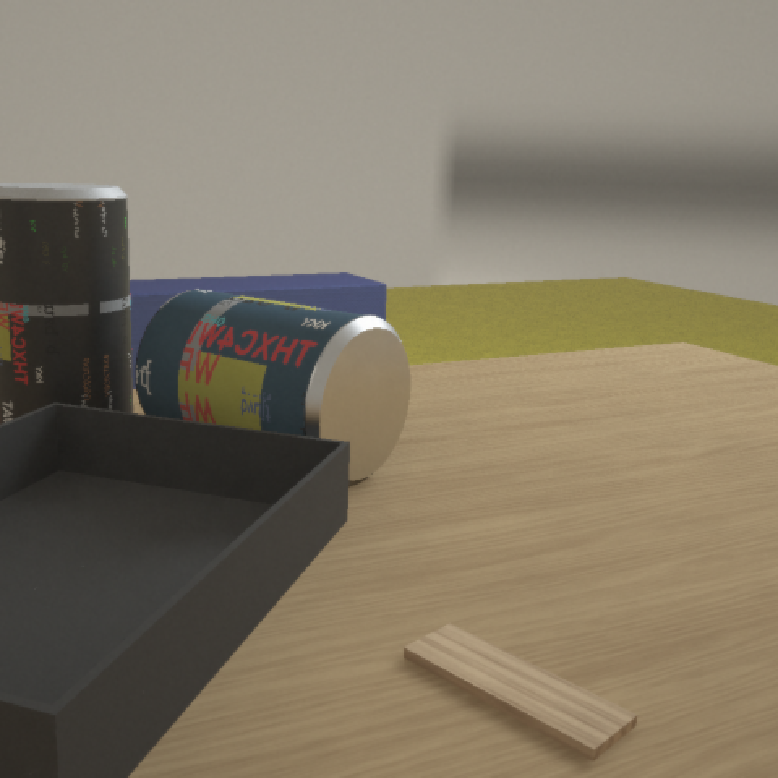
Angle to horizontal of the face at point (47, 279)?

90°

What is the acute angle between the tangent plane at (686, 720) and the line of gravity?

90°

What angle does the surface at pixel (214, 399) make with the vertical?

1°

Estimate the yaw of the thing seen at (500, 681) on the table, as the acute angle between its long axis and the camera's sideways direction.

43°

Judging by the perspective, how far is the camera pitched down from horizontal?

15°

